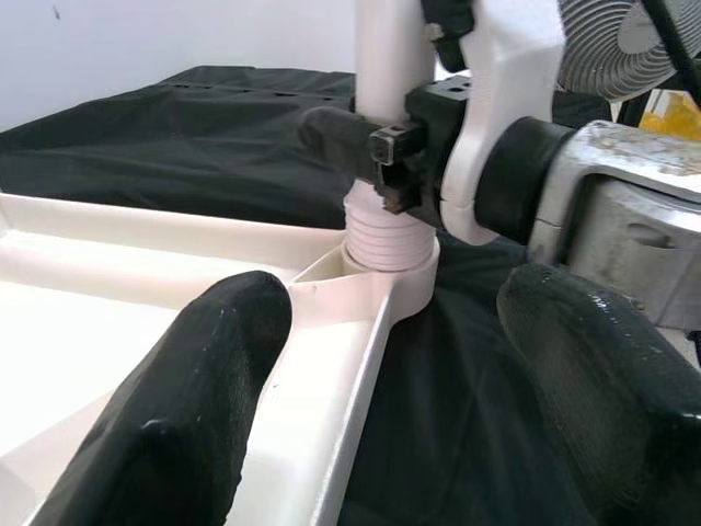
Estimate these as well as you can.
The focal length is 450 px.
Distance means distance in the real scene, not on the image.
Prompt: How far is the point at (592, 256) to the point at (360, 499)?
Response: about 12.4 cm

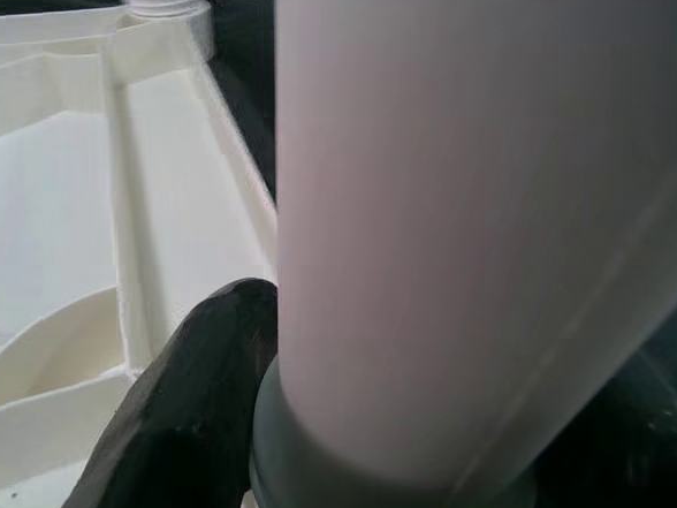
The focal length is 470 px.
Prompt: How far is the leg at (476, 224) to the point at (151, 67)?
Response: about 33.2 cm

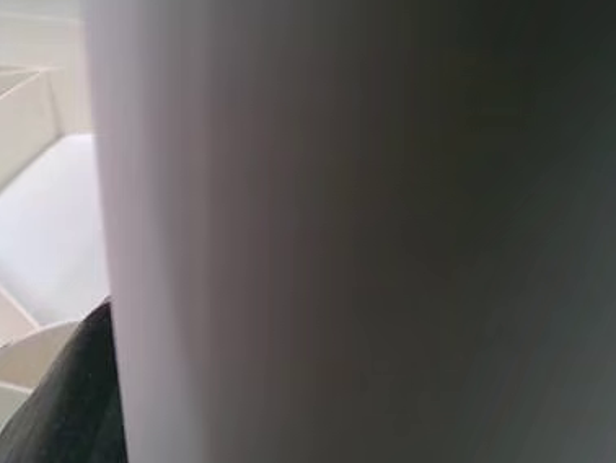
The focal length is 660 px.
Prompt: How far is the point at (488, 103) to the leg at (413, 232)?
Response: about 1.0 cm

